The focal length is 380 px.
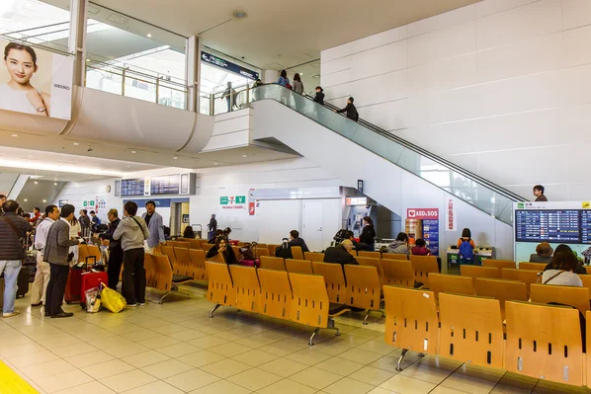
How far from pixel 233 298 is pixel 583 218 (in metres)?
6.60

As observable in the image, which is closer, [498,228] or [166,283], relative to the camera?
[166,283]

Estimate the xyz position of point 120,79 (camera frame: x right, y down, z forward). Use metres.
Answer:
(-4.92, -3.30, 10.78)

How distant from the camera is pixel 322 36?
13.0 meters

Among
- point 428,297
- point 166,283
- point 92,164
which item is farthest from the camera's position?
point 92,164

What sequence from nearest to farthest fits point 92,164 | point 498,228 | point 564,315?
1. point 564,315
2. point 498,228
3. point 92,164

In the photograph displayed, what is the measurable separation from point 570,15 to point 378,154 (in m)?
5.49

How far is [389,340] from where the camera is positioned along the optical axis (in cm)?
400

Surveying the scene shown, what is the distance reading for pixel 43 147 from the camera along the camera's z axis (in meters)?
12.6

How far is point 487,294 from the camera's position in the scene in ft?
14.4

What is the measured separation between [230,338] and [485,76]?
31.2 ft

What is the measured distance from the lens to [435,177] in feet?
30.3

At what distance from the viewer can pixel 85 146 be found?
1243 cm

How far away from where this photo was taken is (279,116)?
38.0ft

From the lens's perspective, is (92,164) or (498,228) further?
(92,164)

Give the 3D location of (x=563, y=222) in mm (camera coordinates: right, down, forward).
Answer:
(5157, 494, 7399)

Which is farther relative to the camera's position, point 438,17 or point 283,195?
point 283,195

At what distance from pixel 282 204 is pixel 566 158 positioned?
27.6ft

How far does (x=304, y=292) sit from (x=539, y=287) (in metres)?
2.45

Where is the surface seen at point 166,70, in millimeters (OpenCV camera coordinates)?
(-4382, -4298, 13073)

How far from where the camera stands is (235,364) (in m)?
3.94

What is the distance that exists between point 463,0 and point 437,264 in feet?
26.0

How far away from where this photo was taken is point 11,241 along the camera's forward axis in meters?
5.59
